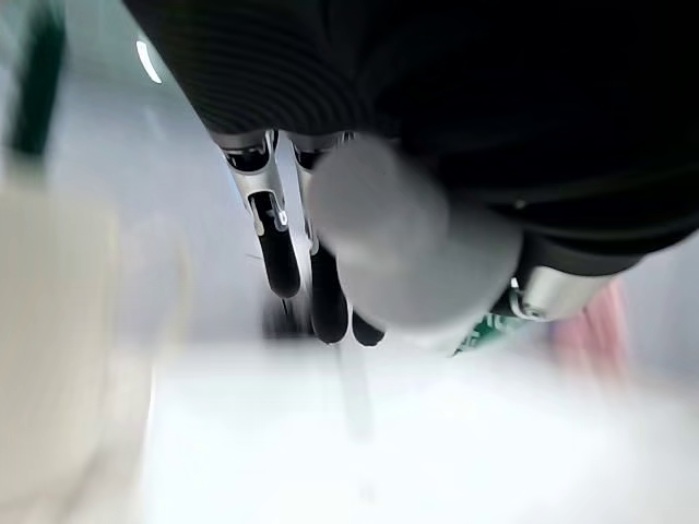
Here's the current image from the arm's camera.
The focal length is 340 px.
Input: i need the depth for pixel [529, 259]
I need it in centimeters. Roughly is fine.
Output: Approx. 7 cm.
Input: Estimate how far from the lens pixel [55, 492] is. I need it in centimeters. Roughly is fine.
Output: Approx. 22 cm.
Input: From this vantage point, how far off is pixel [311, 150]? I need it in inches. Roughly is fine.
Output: Approx. 4 in.
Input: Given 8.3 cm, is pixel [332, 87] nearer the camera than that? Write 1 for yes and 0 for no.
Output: 1
